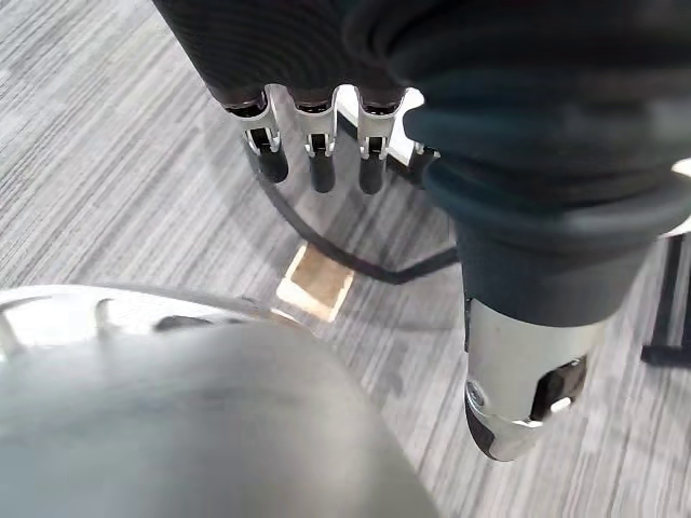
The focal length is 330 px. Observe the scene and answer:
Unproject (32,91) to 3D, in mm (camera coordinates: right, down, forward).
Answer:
(-547, -302, 544)

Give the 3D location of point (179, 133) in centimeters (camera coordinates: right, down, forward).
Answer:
(-30.8, -23.9, 57.4)

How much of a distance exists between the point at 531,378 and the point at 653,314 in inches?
34.07

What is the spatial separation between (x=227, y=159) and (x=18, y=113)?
339mm

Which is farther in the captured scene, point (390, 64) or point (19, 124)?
point (19, 124)

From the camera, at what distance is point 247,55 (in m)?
0.08

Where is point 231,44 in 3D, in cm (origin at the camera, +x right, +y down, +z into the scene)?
(-3.0, -5.4, 7.8)

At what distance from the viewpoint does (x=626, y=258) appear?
0.07m

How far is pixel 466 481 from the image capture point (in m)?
0.56

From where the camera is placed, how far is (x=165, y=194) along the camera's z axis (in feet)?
1.81

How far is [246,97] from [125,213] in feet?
1.80

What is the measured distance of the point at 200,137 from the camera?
58.0cm

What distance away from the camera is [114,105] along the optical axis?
1.851 ft

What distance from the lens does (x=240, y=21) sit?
0.233ft

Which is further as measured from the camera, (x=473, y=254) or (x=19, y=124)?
(x=19, y=124)

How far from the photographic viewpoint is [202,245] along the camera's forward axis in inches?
21.56

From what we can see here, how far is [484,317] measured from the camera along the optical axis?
8.7 cm

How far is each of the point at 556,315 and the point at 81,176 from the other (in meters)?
0.69

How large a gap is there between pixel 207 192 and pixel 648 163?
0.61 meters

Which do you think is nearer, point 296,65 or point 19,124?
point 296,65

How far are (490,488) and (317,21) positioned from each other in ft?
2.29

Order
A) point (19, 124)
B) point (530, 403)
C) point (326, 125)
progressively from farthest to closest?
point (19, 124)
point (326, 125)
point (530, 403)

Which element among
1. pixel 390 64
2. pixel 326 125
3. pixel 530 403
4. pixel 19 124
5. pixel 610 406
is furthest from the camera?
pixel 610 406
